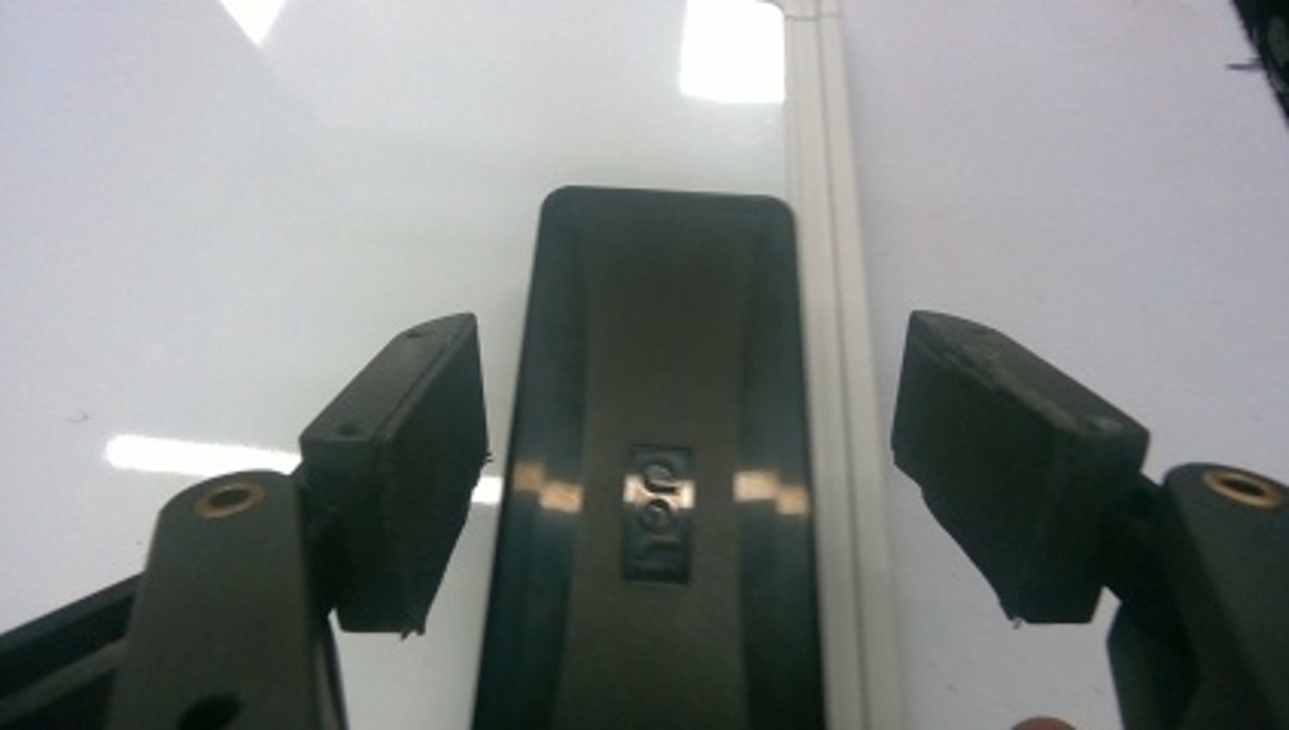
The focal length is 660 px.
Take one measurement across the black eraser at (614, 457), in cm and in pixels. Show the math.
Real span ≈ 5.0 cm
Opposite edges: (509, 457), (810, 457)
Span in pixels = 810 − 509 = 301 px
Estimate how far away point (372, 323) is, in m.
0.160
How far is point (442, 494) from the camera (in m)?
0.083
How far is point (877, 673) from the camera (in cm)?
12.2
